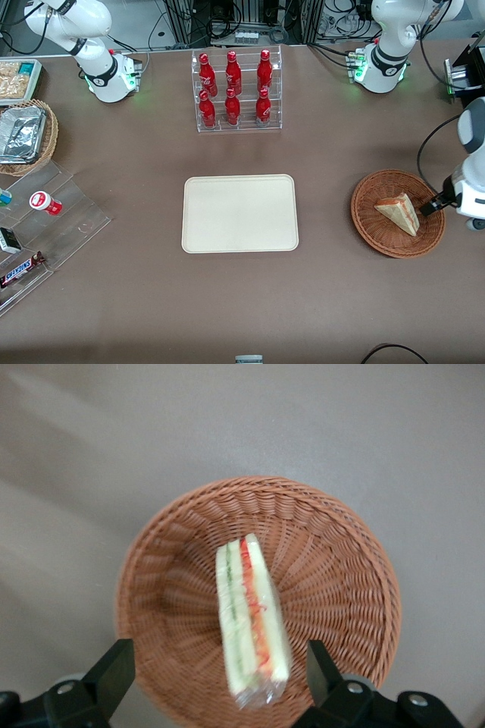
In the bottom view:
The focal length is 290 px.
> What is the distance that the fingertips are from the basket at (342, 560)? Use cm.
roughly 20.6 cm
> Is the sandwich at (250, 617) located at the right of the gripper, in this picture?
Yep
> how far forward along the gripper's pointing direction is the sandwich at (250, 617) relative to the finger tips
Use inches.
Around 3.6 in to go.
